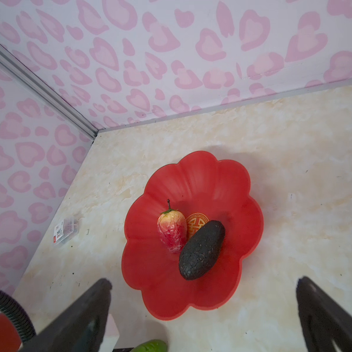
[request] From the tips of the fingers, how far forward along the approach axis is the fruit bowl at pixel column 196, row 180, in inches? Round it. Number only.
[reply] 11
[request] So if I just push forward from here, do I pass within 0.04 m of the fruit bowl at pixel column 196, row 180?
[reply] no
